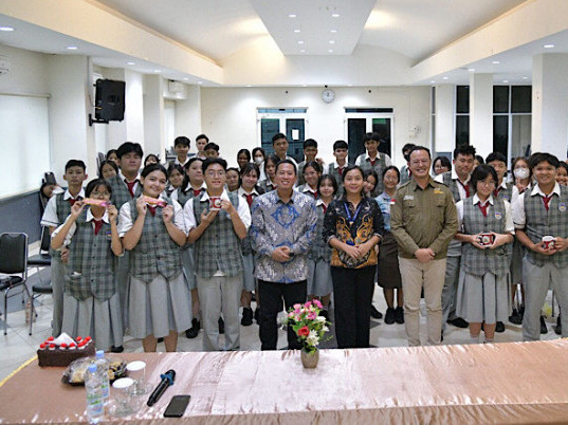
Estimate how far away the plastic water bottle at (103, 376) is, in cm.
218.4
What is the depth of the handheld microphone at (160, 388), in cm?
220.1
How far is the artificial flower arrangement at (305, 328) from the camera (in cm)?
239.3
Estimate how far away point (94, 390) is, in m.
2.010
